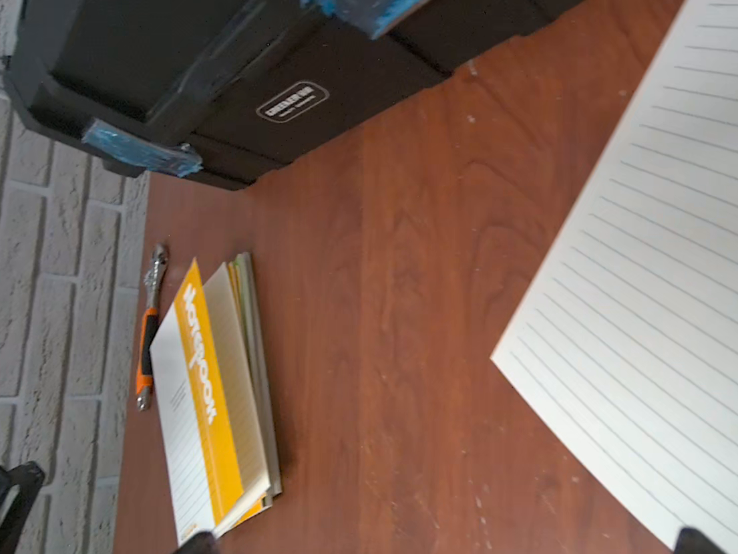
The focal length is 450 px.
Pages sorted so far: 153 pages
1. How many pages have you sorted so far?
153 pages
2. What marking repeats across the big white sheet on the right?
Parallel ruled lines
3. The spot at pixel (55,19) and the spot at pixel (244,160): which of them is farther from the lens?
The spot at pixel (244,160)
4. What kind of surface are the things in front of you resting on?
A reddish-brown wood-grain tabletop
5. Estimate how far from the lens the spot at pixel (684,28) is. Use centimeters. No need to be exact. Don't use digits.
Seventeen centimetres
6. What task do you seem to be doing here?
I seem to be handling or tidying paper items on a table, though the exact task isn't clear.
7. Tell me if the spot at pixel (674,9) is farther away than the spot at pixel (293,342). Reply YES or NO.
NO
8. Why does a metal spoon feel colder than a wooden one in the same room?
Metal conducts heat away from your hand faster than wood does.
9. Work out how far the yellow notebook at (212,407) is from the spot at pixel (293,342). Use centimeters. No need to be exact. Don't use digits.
Nine centimetres
